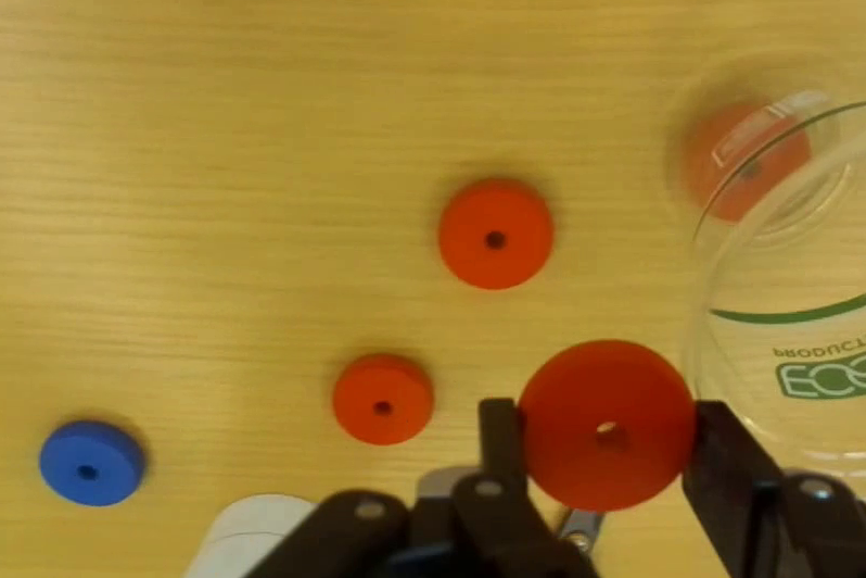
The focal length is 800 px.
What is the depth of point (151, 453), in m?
0.316
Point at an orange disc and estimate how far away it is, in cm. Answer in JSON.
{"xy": [631, 380], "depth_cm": 15.9}
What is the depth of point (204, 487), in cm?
32.5
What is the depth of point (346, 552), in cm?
10.8
